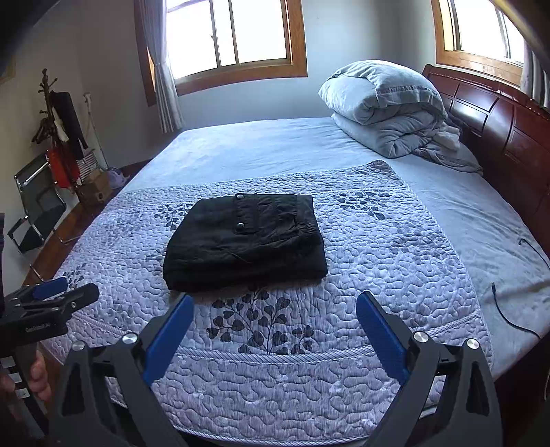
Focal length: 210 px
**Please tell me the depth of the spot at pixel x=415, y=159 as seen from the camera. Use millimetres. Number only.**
787

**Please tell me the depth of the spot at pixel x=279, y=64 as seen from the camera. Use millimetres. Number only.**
1528

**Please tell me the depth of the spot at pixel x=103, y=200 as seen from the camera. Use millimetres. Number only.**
1841

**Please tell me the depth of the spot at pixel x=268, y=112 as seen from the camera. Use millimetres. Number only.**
1805

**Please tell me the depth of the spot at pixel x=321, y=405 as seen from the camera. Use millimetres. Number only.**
237

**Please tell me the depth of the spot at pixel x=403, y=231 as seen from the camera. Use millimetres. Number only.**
475

